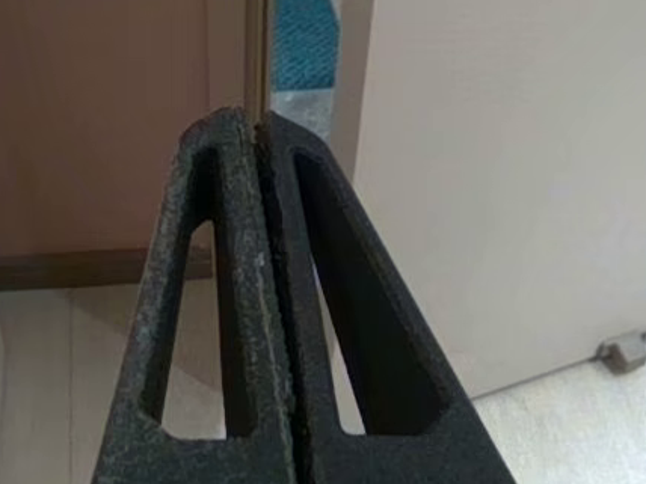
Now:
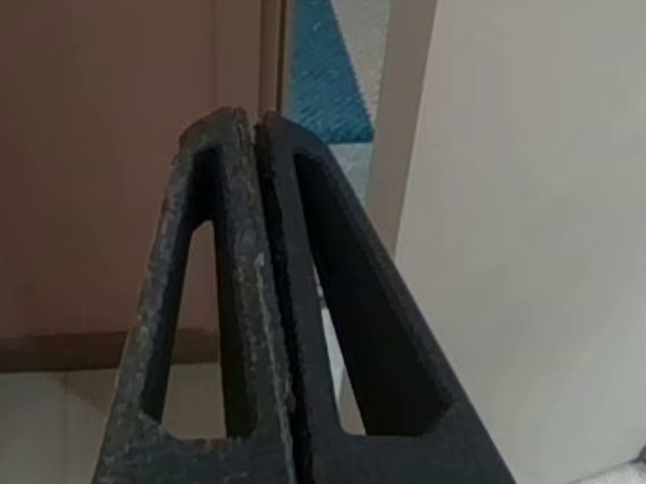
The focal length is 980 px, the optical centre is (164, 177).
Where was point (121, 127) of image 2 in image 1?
[123, 53]
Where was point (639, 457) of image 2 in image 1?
[596, 355]
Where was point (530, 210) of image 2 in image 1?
[478, 89]
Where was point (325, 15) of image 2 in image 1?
out of view
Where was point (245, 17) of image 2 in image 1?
out of view
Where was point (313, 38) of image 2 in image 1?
out of view
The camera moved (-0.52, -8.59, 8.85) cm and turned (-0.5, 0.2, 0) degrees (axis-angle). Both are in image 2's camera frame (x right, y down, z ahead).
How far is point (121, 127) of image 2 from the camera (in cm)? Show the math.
In image 1: (123, 53)
Lens distortion: small
Corrected for the turn = (123, 53) rotated by (0.5, -0.2, 0) degrees = (120, 44)
Parallax in y = 44 - 127 = -83 px
Pixels from centre = 44 - 177 = -133 px
Depth = (focal length × move down - pixels from centre × move ahead) / parallax = (980 × (-8.59) - (-133) × 8.85) / (-83) = (-8418.2 - (-1177.05)) / (-83) = -7241.15 / (-83) = 87.2 cm
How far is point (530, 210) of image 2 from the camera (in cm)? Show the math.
In image 1: (478, 89)
Lens distortion: small
Corrected for the turn = (478, 89) rotated by (0.5, -0.2, 0) degrees = (474, 80)
Parallax in y = 80 - 210 = -130 px
Pixels from centre = 80 - 177 = -97 px
Depth = (focal length × move down - pixels from centre × move ahead) / parallax = (980 × (-8.59) - (-97) × 8.85) / (-130) = (-8418.2 - (-858.45)) / (-130) = -7559.75 / (-130) = 58.2 cm
